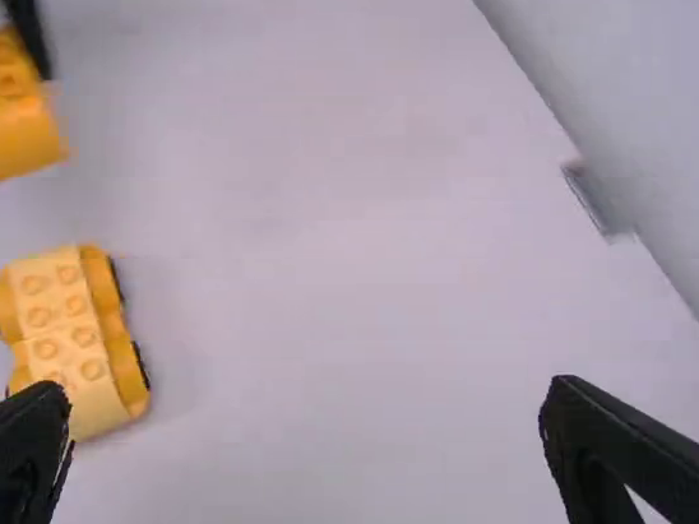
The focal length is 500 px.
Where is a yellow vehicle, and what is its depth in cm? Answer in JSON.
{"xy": [58, 314], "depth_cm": 22.9}
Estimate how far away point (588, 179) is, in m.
0.406
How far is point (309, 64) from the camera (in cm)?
38.6
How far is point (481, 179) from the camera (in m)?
0.370
